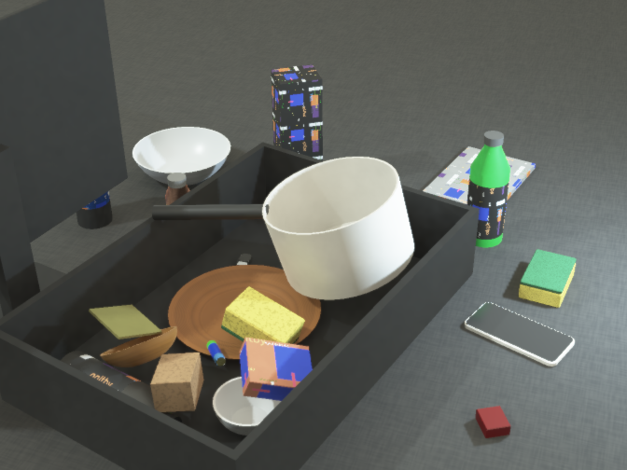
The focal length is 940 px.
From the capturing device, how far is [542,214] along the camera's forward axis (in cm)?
162.1

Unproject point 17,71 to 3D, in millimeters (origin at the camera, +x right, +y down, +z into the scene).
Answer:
(-399, -221, 1256)

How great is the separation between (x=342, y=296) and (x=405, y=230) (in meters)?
0.128

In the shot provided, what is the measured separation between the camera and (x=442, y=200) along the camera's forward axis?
1.431m

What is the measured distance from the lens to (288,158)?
156.4cm

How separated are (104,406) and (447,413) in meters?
0.437

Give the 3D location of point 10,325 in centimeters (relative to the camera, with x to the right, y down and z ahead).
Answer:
(-39.0, 11.7, 120.1)

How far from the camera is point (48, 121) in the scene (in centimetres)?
133.4

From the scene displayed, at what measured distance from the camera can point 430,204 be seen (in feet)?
4.735

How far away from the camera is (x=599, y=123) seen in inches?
74.94

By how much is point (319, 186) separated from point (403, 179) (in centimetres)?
32.9

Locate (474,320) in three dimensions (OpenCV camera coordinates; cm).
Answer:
(23.3, 12.3, 136.6)

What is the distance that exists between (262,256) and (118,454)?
471 millimetres

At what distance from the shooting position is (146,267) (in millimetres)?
1408

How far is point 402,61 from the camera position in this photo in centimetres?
218.0

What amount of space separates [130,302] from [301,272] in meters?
0.276

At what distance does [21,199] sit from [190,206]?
9.46 inches

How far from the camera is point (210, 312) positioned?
54.58 inches
